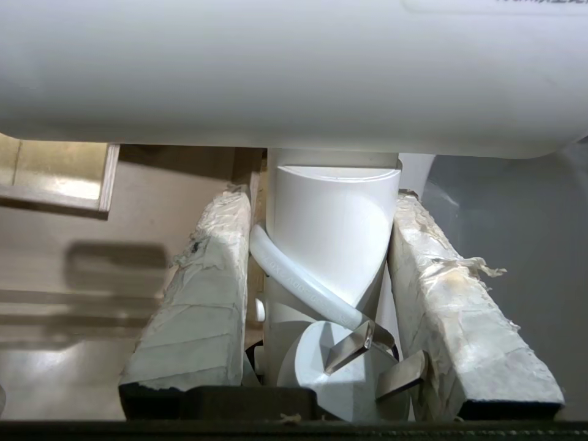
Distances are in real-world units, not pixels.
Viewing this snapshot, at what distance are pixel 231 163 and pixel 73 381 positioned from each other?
0.66m

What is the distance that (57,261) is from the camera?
2.384ft

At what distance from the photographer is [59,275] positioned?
727 millimetres

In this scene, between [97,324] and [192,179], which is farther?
[192,179]

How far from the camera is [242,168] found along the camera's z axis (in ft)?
2.77

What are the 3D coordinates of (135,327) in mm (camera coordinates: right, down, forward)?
(-254, 172, 622)

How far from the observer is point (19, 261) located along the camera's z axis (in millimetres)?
696

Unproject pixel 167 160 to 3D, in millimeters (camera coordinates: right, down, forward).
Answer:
(-270, -127, 836)

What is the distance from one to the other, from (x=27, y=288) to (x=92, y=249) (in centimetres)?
12.8

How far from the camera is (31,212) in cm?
70.9

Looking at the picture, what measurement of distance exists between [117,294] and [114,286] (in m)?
0.02

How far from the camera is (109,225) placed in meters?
0.78

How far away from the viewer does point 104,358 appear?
0.98 meters

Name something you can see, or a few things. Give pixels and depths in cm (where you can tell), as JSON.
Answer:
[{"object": "white hair dryer", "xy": [282, 67]}, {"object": "drawer floor", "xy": [12, 269], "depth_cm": 69.0}]

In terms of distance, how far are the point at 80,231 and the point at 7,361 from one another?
413 mm

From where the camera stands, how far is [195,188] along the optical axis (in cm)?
86.2
